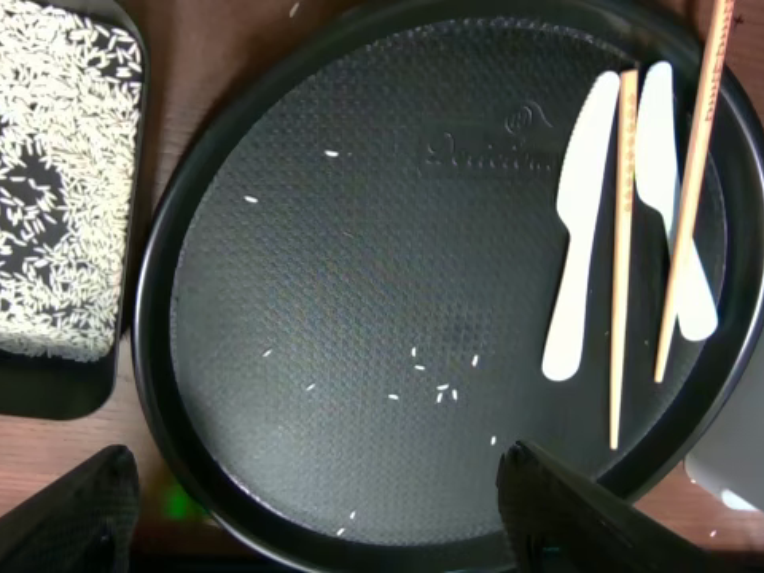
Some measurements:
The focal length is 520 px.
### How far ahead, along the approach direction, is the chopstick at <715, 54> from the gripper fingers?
Moving straight along its axis, the tool tip reaches the level of the chopstick at <715, 54> after 19.2 cm.

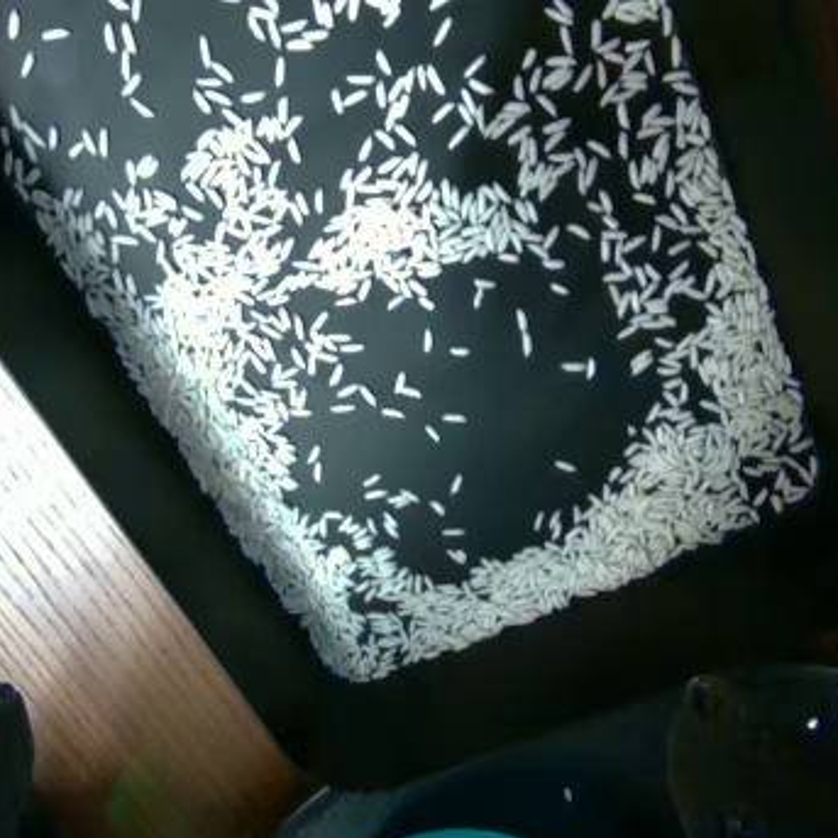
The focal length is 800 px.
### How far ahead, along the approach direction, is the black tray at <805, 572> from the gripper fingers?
Moving straight along its axis, the tool tip reaches the level of the black tray at <805, 572> after 11.6 cm.

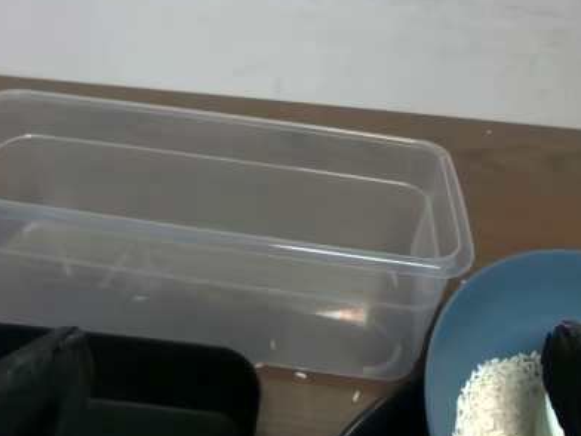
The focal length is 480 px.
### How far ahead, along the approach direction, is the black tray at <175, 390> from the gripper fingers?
Moving straight along its axis, the tool tip reaches the level of the black tray at <175, 390> after 10.1 cm.

